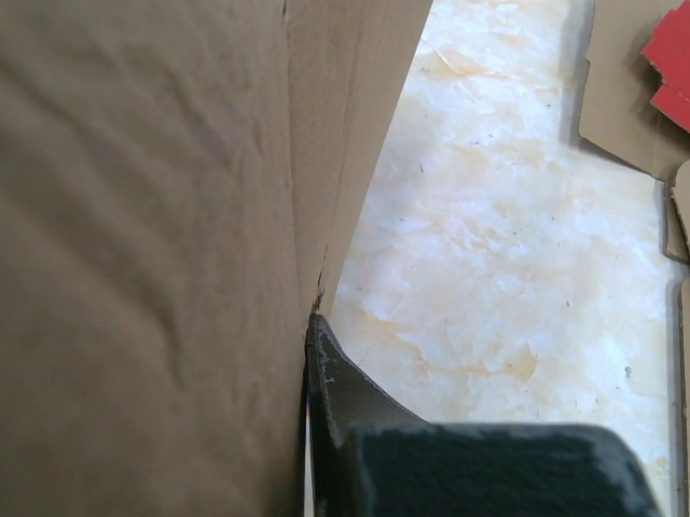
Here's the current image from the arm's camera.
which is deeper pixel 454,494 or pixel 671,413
Pixel 671,413
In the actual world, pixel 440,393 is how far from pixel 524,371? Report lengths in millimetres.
47 mm
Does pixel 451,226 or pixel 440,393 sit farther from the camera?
Pixel 451,226
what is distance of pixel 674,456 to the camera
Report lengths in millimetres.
232 mm
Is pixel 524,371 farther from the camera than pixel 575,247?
No
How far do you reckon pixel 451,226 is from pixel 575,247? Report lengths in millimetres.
74 mm
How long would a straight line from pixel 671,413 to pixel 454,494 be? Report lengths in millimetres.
271 mm
